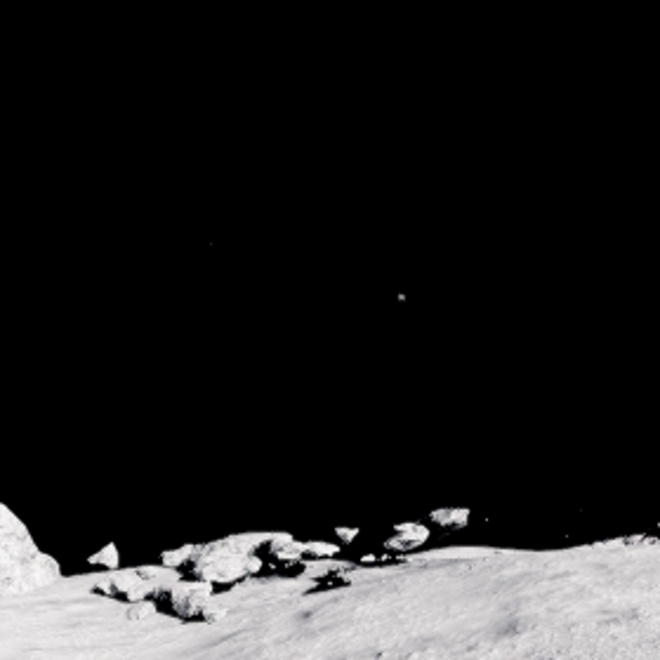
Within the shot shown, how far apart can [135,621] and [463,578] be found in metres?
5.47

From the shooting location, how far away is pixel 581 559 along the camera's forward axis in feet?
35.7

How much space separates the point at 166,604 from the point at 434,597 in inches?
196

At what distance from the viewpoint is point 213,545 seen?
1526 cm

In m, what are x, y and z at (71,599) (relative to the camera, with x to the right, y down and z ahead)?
(-4.75, 5.04, 12.69)

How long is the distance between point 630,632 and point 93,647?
7.37 m

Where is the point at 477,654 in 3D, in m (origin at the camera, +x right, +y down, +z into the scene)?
(1.54, 3.47, 7.60)

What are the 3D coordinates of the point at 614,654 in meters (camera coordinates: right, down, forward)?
(2.68, 3.16, 7.05)

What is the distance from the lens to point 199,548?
50.8 ft

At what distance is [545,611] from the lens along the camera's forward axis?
8.58 metres

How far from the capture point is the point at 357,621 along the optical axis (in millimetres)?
9472

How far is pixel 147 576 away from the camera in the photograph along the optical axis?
46.0 ft

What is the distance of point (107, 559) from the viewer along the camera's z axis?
53.4 ft

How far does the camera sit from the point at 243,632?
9987 mm

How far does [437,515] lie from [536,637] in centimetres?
636

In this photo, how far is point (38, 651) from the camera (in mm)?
9988
